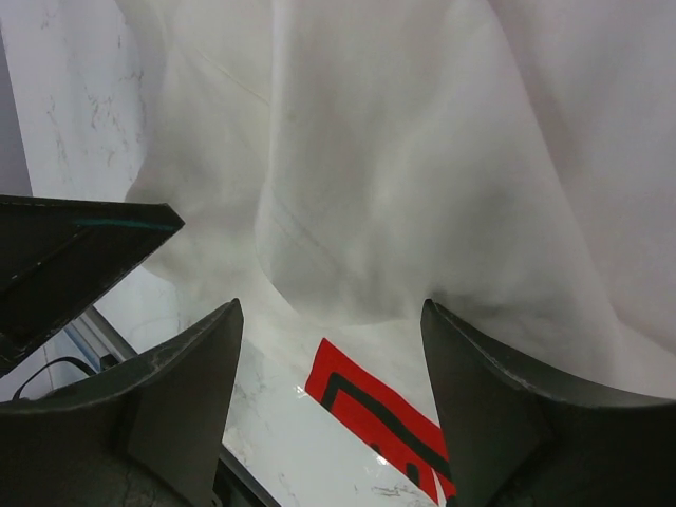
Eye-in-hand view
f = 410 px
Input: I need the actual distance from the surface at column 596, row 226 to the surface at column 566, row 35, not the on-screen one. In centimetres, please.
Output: 5.2 centimetres.
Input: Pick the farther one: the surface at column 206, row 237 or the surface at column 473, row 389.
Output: The surface at column 206, row 237.
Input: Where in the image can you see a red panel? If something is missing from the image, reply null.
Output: column 371, row 407
